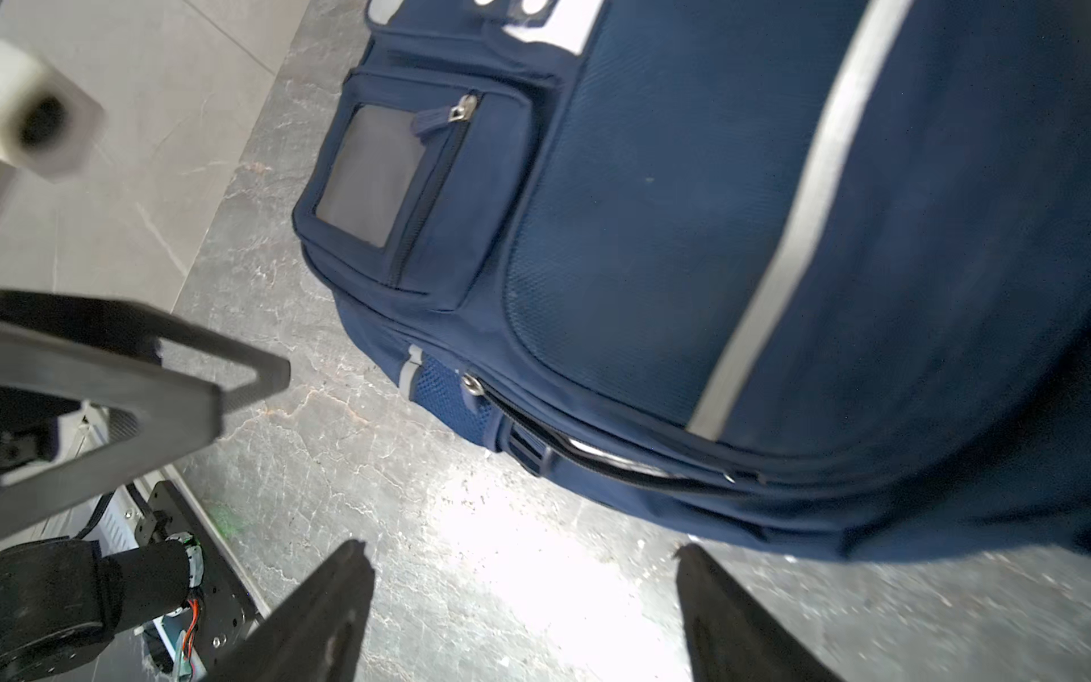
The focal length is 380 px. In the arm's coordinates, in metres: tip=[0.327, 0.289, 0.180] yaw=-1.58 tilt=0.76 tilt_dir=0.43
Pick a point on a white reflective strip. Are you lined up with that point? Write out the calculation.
White reflective strip: pixel (861, 46)
Spot straight below the gripper: (610, 494)
Offset right in the picture ≈ 0.106 m
Offset up in the picture ≈ 0.157 m
Picture right, in the arm's axes = (cos(yaw), sin(yaw)) = (cos(-1.58), sin(-1.58)) = (-0.009, -1.000)
Picture up, in the arm's axes = (-sin(yaw), cos(yaw)) = (1.000, -0.009)
Move = offset right × picture right + offset up × picture up = 0.106 × (-0.009, -1.000) + 0.157 × (1.000, -0.009) = (0.156, -0.107) m
New position = tip + move = (0.327, 0.289) + (0.156, -0.107) = (0.483, 0.182) m
Length of the move = √(0.156² + (-0.107)²) = 0.189 m
Lined up (within 0.02 m)? 0.189 ≥ 0.02, so no
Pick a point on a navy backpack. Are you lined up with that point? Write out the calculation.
Navy backpack: pixel (702, 242)
Spot straight below the gripper: (610, 494)
Offset right in the picture ≈ 0.048 m
Offset up in the picture ≈ 0.096 m
Picture right, in the arm's axes = (cos(yaw), sin(yaw)) = (cos(-1.58), sin(-1.58)) = (-0.009, -1.000)
Picture up, in the arm's axes = (-sin(yaw), cos(yaw)) = (1.000, -0.009)
Move = offset right × picture right + offset up × picture up = 0.048 × (-0.009, -1.000) + 0.096 × (1.000, -0.009) = (0.096, -0.049) m
New position = tip + move = (0.327, 0.289) + (0.096, -0.049) = (0.423, 0.240) m
Length of the move = √(0.096² + (-0.049)²) = 0.108 m
Lined up (within 0.02 m)? 0.108 ≥ 0.02, so no
